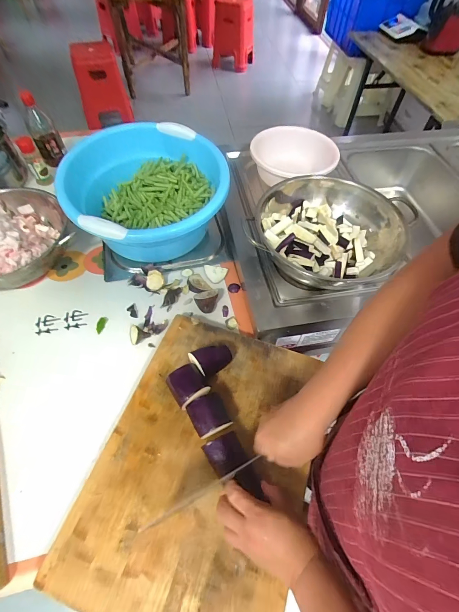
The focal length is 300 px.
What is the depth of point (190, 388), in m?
0.48
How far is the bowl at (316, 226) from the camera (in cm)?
65.6
